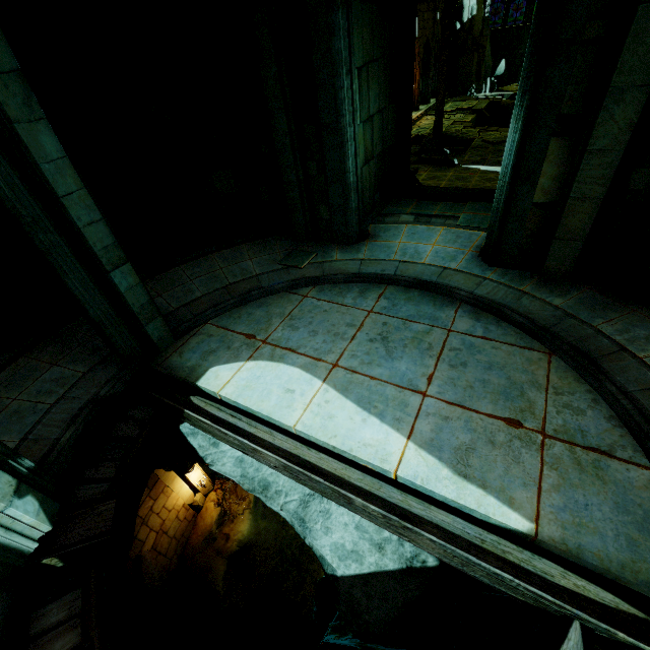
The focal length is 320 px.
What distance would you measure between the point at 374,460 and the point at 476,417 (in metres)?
1.64

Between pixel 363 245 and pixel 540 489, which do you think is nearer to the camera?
pixel 540 489

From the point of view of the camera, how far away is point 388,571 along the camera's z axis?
501 cm

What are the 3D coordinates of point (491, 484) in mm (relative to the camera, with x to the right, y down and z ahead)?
(2066, 1990, 4043)

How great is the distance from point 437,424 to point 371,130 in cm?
782

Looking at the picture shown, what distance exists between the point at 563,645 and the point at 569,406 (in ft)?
8.98

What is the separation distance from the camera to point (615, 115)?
15.9 feet

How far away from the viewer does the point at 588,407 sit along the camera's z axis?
4.64 meters

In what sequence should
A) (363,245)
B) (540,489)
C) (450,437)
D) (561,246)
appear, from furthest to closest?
1. (363,245)
2. (561,246)
3. (450,437)
4. (540,489)

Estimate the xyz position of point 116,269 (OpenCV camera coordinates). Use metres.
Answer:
(-3.50, -0.93, 5.45)

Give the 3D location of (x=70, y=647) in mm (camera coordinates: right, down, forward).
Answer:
(-2934, 3719, 3748)

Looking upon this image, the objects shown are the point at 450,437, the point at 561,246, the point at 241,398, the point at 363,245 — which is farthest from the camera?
the point at 363,245

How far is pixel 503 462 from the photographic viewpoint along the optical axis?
423cm

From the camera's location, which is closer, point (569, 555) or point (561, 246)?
point (569, 555)

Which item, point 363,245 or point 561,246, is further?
point 363,245

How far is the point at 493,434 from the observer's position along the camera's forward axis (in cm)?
453

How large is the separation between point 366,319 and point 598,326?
4.06 metres

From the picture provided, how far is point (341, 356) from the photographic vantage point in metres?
5.97

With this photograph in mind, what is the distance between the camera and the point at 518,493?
3.94 m

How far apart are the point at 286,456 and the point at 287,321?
115 inches

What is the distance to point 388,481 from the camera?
4.39m

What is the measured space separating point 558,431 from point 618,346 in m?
2.10

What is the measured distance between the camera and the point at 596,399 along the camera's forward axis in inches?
186
